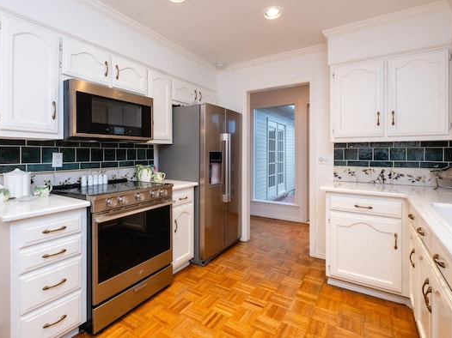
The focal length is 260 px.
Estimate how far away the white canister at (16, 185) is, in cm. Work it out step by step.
Edges: (16, 168), (16, 198)
Physical span: about 20.8 cm
Apparent span = 198 - 168 = 30 px
Distance from the camera = focal length * physical span / apparent span = 260 * 20.8 / 30 = 180.3 cm
